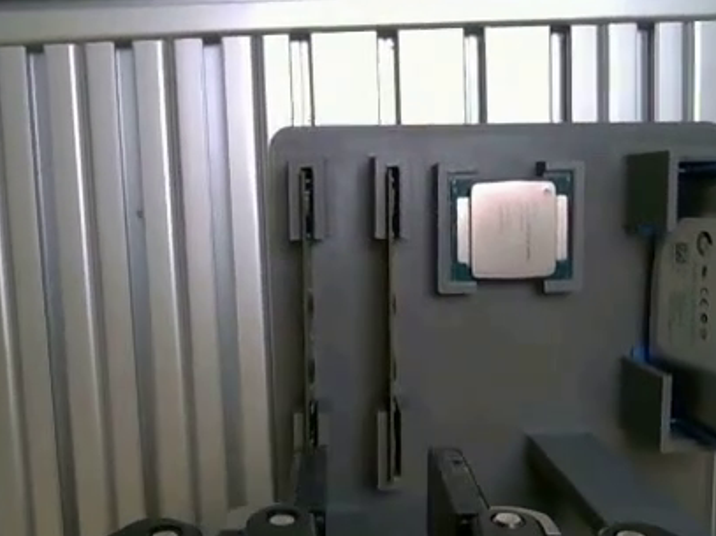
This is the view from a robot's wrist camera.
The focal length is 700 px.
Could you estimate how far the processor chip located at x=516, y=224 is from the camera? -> 0.304 m
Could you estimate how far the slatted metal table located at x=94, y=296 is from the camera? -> 0.317 m
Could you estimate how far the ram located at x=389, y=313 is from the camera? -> 0.315 m
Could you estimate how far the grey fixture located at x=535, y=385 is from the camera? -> 0.325 m
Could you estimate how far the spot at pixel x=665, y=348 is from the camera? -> 0.307 m
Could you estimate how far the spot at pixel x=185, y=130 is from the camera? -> 0.313 m
